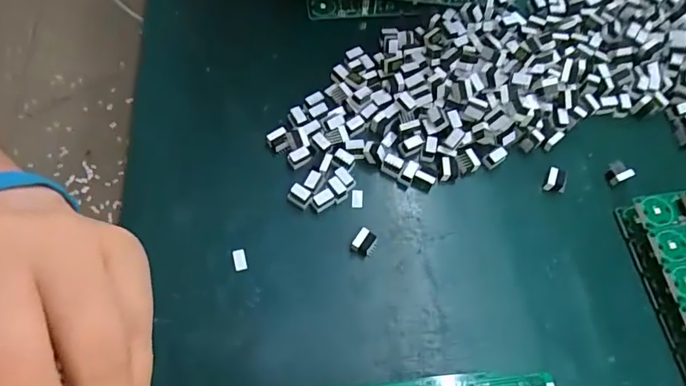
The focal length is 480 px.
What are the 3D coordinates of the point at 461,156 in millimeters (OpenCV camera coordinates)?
(74, -23, 303)

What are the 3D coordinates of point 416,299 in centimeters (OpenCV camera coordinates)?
(4.1, 6.0, 26.9)

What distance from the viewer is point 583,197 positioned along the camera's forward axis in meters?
0.306

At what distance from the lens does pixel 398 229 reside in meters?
0.289

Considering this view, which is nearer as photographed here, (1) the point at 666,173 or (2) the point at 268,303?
(2) the point at 268,303

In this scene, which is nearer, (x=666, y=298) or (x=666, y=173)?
(x=666, y=298)

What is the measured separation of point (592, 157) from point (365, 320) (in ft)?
0.607

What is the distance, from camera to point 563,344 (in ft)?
0.874

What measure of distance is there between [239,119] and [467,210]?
0.541ft

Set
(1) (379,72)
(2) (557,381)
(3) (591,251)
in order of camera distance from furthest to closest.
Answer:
(1) (379,72) > (3) (591,251) > (2) (557,381)

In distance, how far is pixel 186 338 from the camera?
0.839 feet

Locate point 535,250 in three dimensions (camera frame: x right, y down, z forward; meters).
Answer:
(0.115, 0.035, 0.287)

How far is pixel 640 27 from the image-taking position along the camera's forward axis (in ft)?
1.114

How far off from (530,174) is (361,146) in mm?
111

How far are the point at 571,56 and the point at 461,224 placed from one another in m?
0.150

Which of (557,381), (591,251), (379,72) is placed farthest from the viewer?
(379,72)

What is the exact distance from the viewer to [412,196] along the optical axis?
0.997 ft

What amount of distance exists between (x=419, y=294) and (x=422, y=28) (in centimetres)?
18.8

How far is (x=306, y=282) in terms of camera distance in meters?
0.271

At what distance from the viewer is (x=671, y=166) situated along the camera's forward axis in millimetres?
317

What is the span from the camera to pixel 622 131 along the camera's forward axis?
1.069 ft

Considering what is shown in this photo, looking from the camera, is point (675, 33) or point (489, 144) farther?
point (675, 33)

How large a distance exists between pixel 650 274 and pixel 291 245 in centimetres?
21.1
